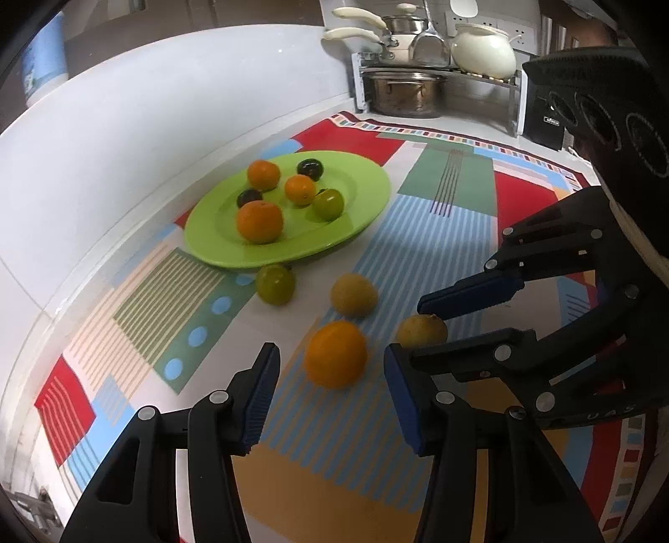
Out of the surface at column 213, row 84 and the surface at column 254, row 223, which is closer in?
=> The surface at column 254, row 223 is closest.
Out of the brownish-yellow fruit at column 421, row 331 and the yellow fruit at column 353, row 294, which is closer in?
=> The brownish-yellow fruit is closest.
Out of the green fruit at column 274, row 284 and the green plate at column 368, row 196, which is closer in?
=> The green fruit is closest.
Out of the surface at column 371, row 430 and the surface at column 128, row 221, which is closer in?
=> The surface at column 371, row 430 is closest.
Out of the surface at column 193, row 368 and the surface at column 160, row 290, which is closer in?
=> The surface at column 193, row 368 is closest.
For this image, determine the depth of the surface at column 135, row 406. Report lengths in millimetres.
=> 132 millimetres from the camera.
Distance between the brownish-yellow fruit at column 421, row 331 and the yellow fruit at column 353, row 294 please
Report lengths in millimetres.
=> About 46 millimetres apart.
